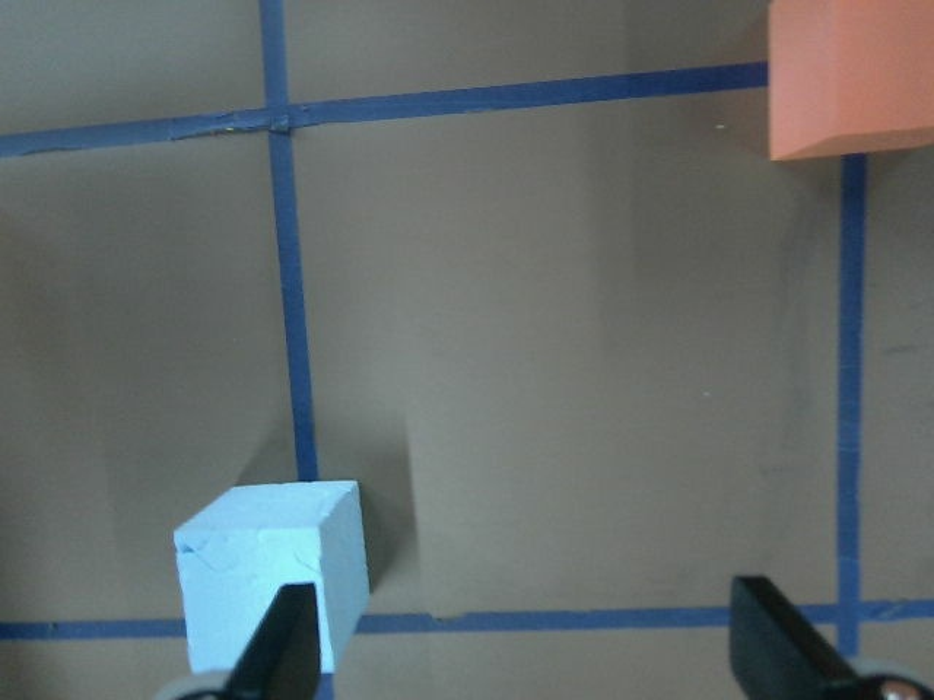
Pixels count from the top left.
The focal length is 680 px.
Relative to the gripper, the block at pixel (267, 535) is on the left.
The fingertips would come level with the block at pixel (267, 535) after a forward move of 9.6 centimetres.
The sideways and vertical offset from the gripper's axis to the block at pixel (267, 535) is 9.0 centimetres left and 2.3 centimetres down.
